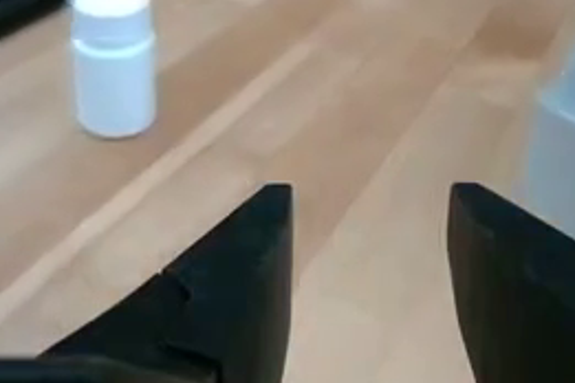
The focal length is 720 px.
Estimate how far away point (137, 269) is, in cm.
29.5
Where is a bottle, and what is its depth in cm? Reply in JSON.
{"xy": [113, 27], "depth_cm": 33.5}
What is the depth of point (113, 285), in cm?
28.8
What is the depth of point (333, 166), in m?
0.364
